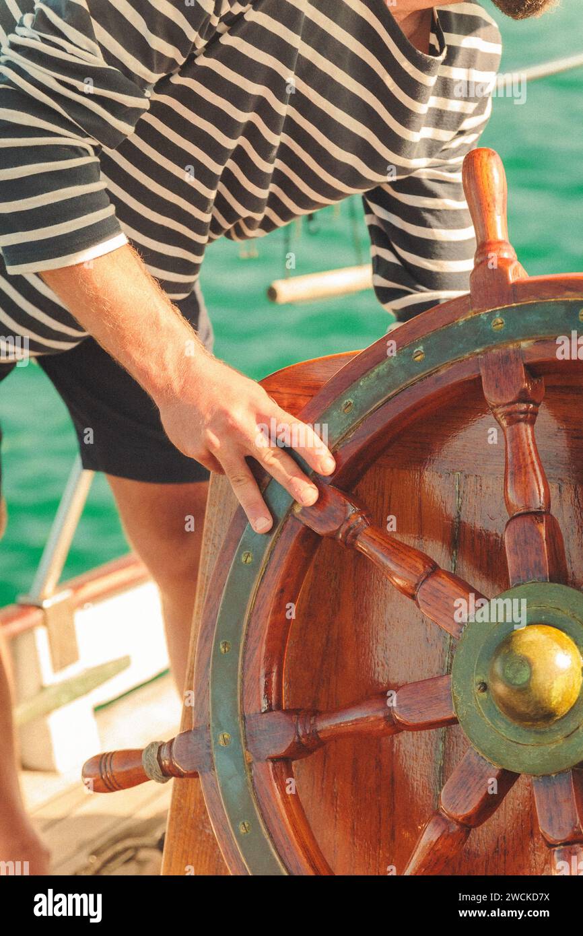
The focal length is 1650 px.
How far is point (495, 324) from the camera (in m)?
1.658
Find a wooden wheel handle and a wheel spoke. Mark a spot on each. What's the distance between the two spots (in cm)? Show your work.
Wooden wheel handle: at (489, 231), depth ≈ 171.2 cm
Wheel spoke: at (523, 471), depth ≈ 166.0 cm
Offset in the image plane ≈ 25.1 cm
Depth offset = 171.2 − 166.0 = 5.2 cm
Total distance = √(offset in the image plane² + depth offset²) = √(25.1² + 5.2²) = 25.6 cm
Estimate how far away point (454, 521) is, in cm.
181.6
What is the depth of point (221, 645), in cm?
179.4
